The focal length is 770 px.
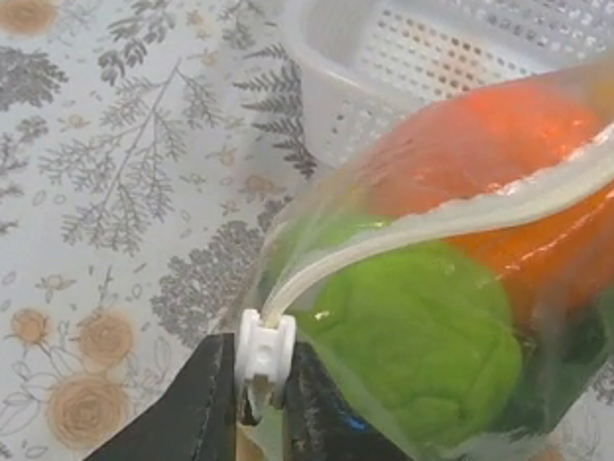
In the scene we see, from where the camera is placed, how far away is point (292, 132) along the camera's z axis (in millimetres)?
514

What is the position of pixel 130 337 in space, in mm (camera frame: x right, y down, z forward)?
(-93, 57, 401)

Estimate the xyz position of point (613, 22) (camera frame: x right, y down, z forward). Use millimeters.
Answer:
(228, -155, 594)

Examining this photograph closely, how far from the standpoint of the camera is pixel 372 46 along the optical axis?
58.2 cm

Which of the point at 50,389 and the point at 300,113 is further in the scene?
the point at 300,113

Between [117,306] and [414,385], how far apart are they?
0.859ft

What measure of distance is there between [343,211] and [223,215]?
0.952ft

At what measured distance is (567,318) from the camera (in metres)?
0.202

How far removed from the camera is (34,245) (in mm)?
417

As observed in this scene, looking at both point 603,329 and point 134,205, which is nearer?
point 603,329

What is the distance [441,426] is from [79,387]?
0.244m

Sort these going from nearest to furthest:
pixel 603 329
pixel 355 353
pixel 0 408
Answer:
pixel 355 353
pixel 603 329
pixel 0 408

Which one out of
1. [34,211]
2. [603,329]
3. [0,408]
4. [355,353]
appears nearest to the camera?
[355,353]

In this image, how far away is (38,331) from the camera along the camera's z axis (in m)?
0.389

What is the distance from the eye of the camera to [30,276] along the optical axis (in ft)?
1.331

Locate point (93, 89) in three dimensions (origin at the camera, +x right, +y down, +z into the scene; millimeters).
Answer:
(-137, -90, 493)

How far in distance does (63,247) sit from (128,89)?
0.129 meters

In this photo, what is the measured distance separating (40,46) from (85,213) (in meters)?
0.137

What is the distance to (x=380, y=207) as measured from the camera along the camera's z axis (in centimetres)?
17.3

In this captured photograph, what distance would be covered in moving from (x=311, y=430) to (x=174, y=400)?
22 mm

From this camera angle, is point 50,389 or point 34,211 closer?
point 50,389

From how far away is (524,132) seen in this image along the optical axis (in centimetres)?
20.1

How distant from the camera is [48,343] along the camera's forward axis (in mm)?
386
